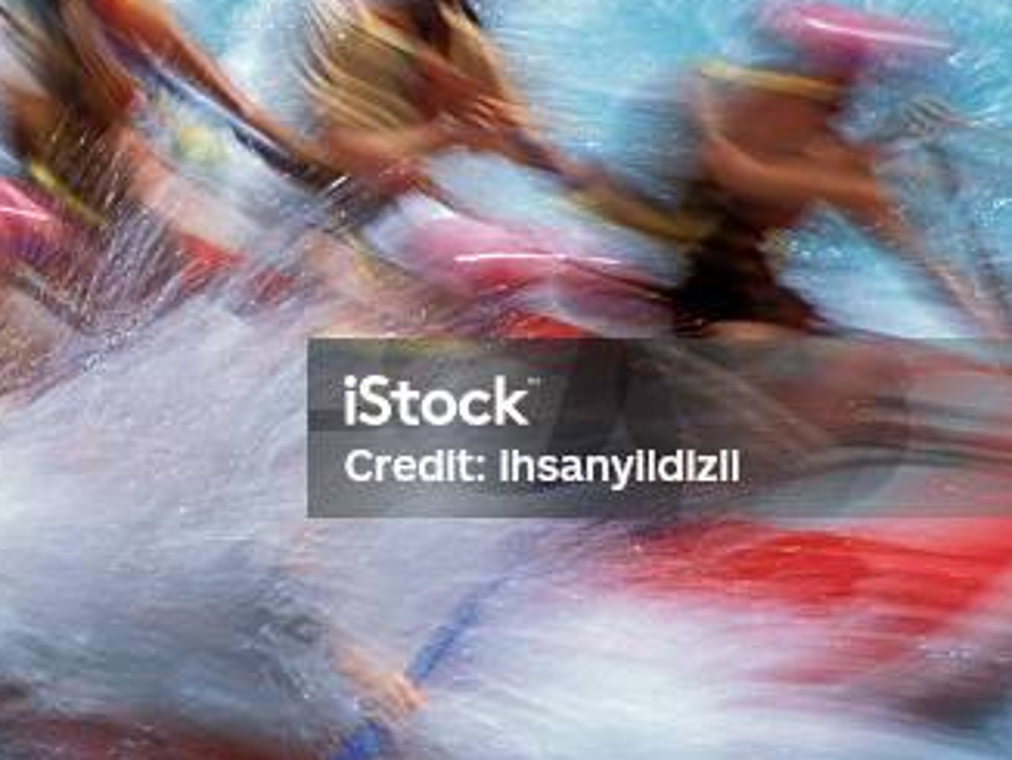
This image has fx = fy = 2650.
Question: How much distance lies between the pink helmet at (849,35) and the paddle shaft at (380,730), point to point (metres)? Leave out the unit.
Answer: 1.47

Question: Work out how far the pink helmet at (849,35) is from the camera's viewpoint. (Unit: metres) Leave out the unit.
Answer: 4.66

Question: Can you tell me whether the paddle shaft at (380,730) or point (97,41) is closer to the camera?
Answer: paddle shaft at (380,730)

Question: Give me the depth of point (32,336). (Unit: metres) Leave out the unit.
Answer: 4.80

